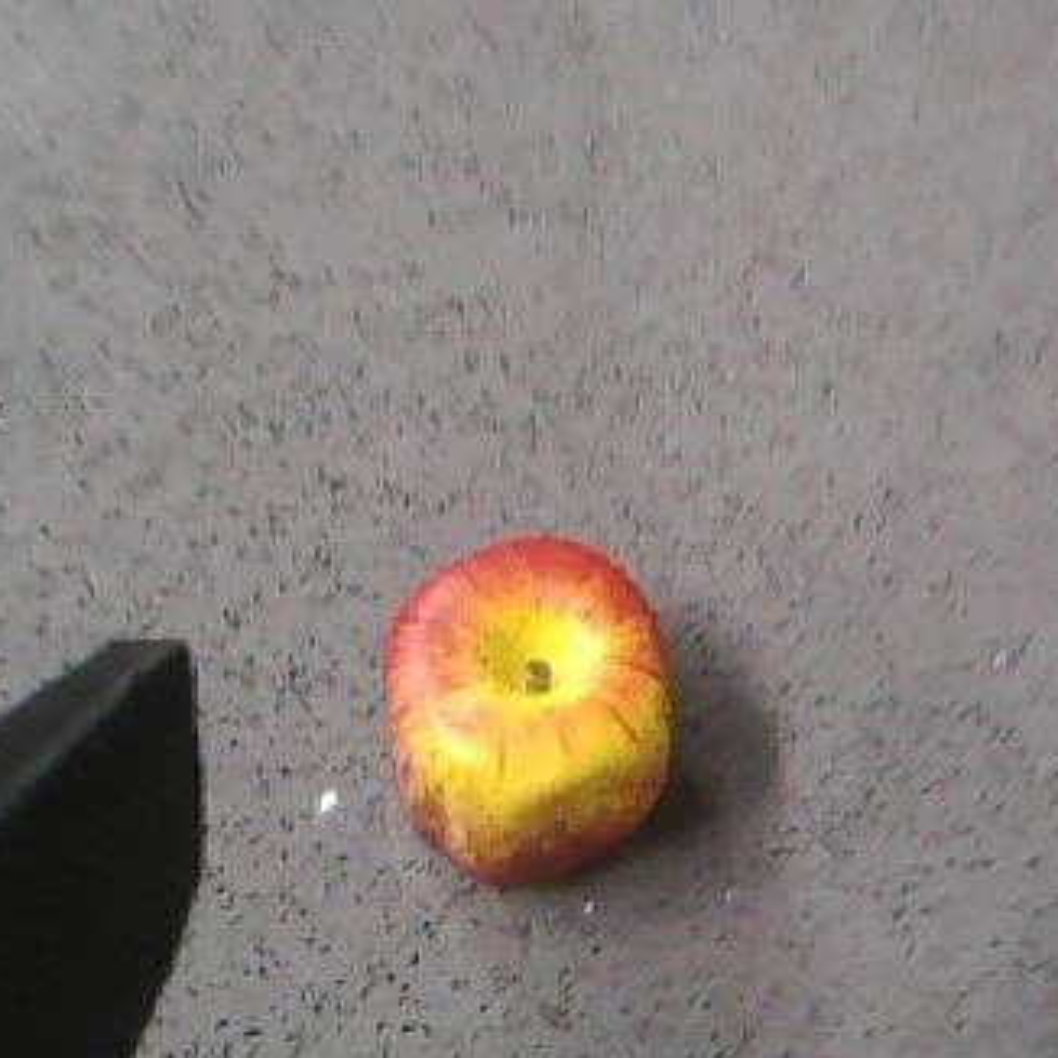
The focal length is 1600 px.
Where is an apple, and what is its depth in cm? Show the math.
Location: (520, 660)
Edge pixels: (496, 546), (561, 871)
Apparent size = √((561 − 496)² + (871 − 546)²) = 331 px
Physical size ≈ 7.4 cm
Distance = focal length × physical size ÷ apparent size = 1600 × 7.4 ÷ 331 = 35.8 cm
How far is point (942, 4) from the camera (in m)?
0.581
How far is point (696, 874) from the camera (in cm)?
39.3
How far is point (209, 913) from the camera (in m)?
0.368
